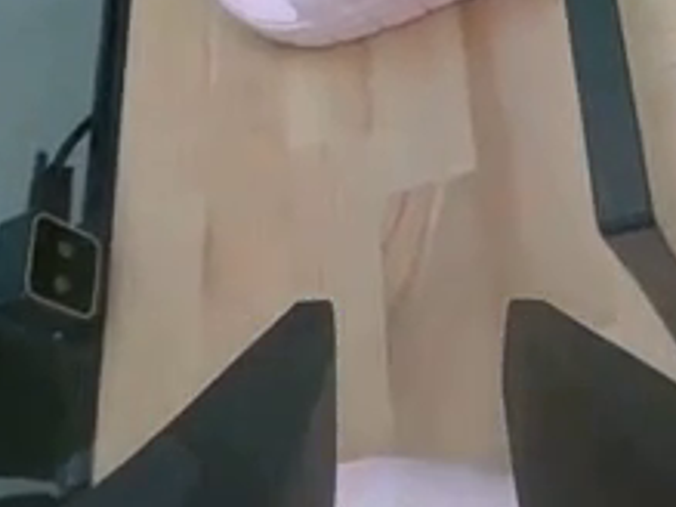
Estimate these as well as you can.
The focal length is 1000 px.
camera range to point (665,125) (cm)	23
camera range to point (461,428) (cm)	39
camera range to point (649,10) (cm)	24
